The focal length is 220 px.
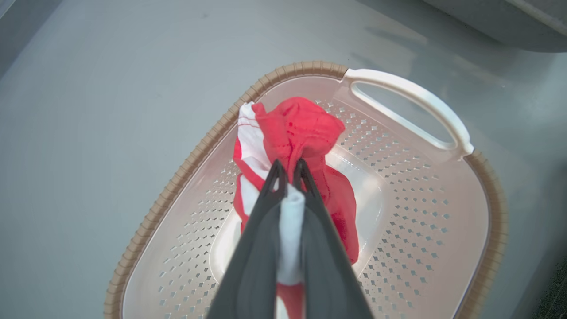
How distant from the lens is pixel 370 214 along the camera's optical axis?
0.851ft

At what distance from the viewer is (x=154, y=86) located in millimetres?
321

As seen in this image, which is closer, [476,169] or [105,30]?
[476,169]

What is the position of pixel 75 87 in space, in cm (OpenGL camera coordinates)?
(-32.0, 10.2, -32.0)

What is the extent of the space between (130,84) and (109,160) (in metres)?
0.117

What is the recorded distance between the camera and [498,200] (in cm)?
15.2

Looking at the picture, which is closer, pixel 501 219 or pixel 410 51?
pixel 501 219

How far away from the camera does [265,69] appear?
32.6 cm

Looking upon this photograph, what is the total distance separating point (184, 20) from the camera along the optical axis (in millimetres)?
338

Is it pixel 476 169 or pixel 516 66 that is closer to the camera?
pixel 476 169

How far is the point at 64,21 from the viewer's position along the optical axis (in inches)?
13.26

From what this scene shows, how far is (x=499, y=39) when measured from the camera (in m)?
0.271

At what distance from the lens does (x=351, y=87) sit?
179 millimetres

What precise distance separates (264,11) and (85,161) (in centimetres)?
35.1

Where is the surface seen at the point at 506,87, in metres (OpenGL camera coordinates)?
(0.324, 0.096, -0.301)

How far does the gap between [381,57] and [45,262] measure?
570mm

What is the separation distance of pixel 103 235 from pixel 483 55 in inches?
24.16

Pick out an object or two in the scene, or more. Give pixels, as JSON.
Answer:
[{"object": "clothing", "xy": [305, 128]}, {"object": "basket", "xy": [199, 148]}]
